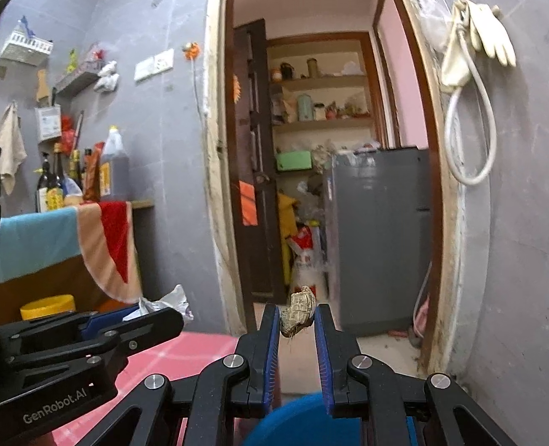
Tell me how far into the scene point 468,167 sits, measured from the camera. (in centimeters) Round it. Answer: 59 cm
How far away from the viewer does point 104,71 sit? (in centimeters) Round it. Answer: 75 cm
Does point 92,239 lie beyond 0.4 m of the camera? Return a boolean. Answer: true
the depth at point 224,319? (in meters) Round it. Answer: 0.81 m
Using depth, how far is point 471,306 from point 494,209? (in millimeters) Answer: 323 mm
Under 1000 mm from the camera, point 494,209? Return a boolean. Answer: true
